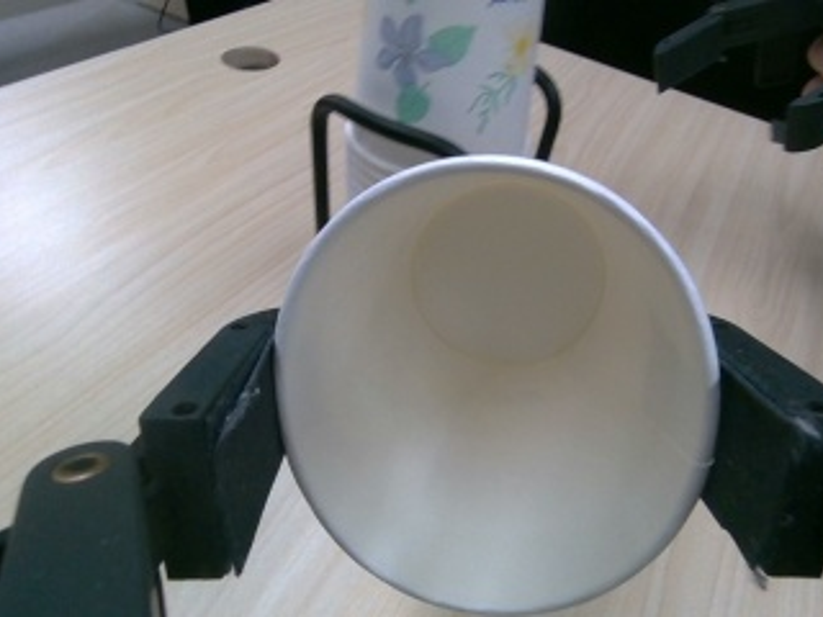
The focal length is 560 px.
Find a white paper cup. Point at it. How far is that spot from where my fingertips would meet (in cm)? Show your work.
Where the fingertips would meet: at (467, 345), depth ≈ 11.4 cm
White paper cup: at (497, 366), depth ≈ 13.2 cm
Ahead = object depth - fingertip depth = 13.2 - 11.4 = 1.8 cm
Right of the fingertips ≈ 0.9 cm
Down from the fingertips ≈ 0.6 cm
Total distance = sqrt(ahead^2 + right^2 + down^2) = sqrt(1.8^2 + 0.9^2 + 0.6^2) = 2.1 cm
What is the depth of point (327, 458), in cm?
9.2
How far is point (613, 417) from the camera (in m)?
0.096
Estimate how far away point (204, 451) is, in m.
0.067
